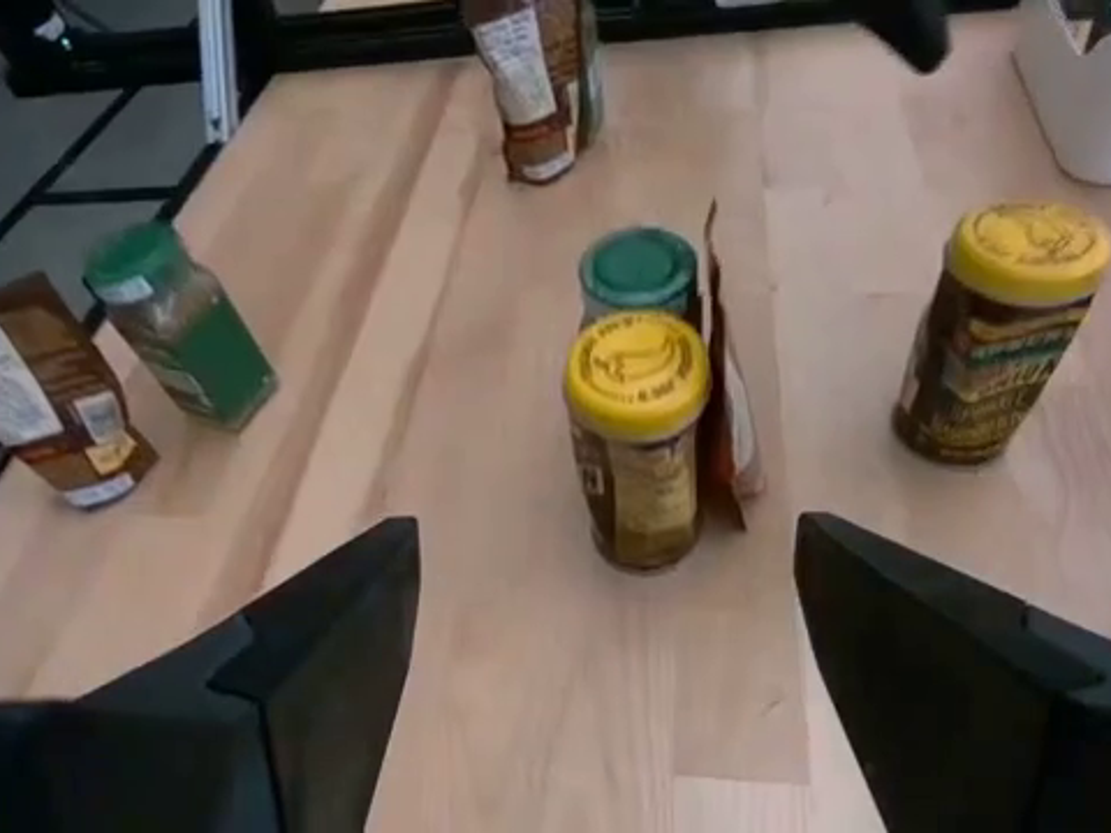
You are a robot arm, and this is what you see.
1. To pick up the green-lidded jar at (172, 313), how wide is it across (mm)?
50
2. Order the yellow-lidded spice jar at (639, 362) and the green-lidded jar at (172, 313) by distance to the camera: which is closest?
yellow-lidded spice jar
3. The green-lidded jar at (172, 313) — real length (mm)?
109
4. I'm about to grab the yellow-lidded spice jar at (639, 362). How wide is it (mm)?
41
